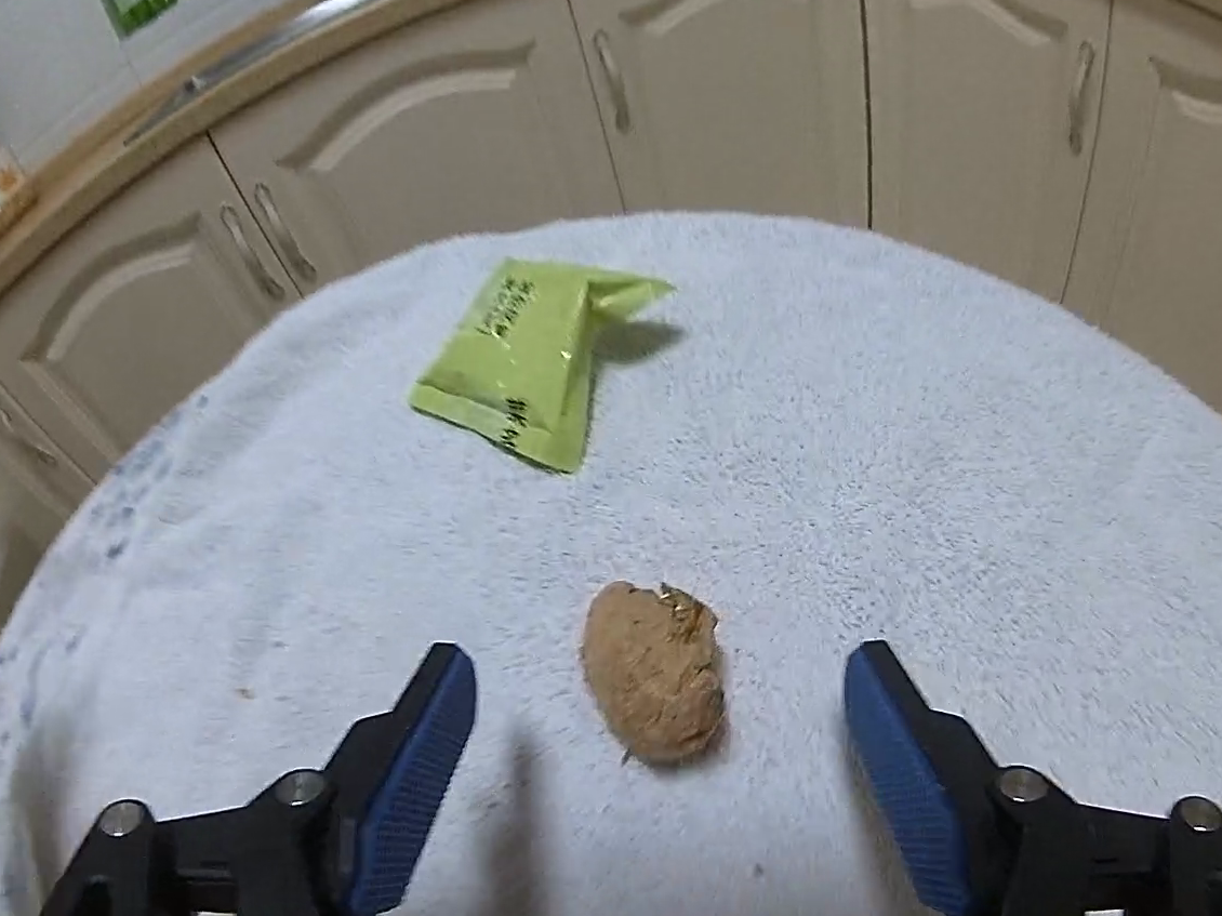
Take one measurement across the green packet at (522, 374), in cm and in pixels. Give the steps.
Real size: about 5.8 cm
Edge pixels: (489, 438), (581, 266)
Size in the image = sqrt((581 - 489)^2 + (438 - 266)^2) = 195 px
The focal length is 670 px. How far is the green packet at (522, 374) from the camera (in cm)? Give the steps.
Distance = focal length * real size / size in the image = 670 * 5.8 / 195 = 19.9 cm
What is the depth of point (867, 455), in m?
0.17
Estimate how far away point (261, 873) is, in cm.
5.7
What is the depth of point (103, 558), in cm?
20.6
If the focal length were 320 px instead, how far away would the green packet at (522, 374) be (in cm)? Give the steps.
Distance = focal length * real size / size in the image = 320 * 5.8 / 195 = 9.5 cm
